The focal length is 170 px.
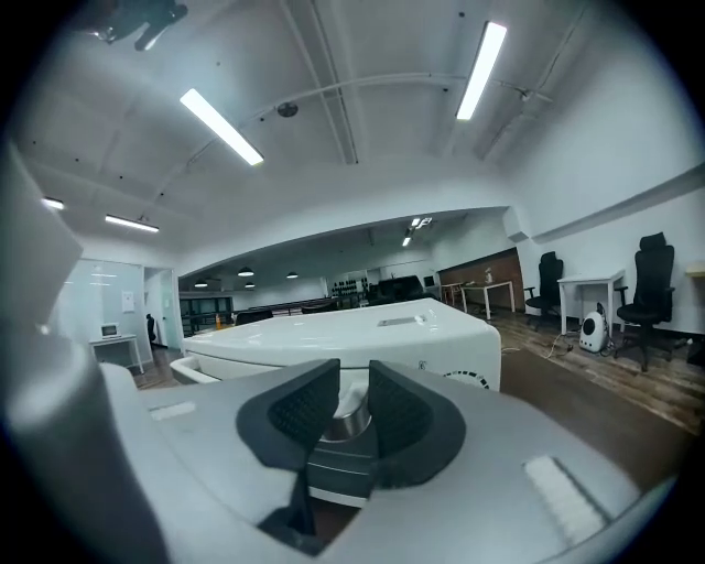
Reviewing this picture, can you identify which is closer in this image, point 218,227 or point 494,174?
point 494,174

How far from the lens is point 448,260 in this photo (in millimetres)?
4467

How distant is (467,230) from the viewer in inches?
159.19

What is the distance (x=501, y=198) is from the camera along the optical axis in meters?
2.26

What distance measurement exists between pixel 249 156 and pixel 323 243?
10.520 ft

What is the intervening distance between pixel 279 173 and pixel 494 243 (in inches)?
194.08

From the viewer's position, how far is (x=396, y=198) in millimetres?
2563

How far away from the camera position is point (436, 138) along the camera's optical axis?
218.7 centimetres

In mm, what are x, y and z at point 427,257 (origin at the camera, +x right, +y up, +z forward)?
(2075, 622, 4469)

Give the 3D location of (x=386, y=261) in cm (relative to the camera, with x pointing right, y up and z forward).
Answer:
(86.6, 48.6, 454.3)

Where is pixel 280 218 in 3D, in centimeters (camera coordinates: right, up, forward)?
(-137.2, 111.3, 280.5)

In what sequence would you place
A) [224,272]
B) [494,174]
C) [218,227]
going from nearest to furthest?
[494,174] → [218,227] → [224,272]

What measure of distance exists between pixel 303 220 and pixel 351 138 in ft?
5.18

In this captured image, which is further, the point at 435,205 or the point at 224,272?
the point at 224,272

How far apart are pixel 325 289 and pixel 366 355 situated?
4552mm

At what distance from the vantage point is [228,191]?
9.179ft

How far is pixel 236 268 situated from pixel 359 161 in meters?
4.54

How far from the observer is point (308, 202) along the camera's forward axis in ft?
9.00

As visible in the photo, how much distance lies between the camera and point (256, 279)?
4.64m

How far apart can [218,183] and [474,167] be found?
16.244 feet

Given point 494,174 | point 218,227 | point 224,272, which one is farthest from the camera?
point 224,272

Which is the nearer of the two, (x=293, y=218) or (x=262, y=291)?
(x=293, y=218)

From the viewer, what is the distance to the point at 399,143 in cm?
236.6
